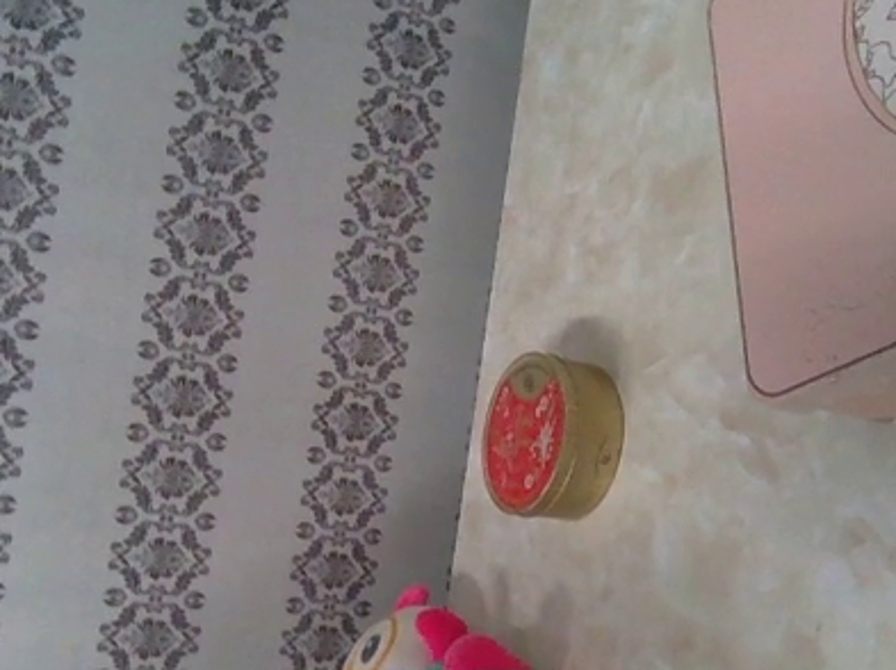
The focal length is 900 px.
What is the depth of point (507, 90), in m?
0.751
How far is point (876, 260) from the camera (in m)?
0.265
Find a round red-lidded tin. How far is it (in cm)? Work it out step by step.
Position in the image: (555, 413)
Edges: (545, 516), (560, 359)
Size in pixels = √((560 − 545)² + (516 − 359)²) = 158 px
Real size ≈ 9.0 cm
Depth = focal length × real size ÷ size in pixels = 900 × 9.0 ÷ 158 = 51.3 cm
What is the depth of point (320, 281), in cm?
69.3
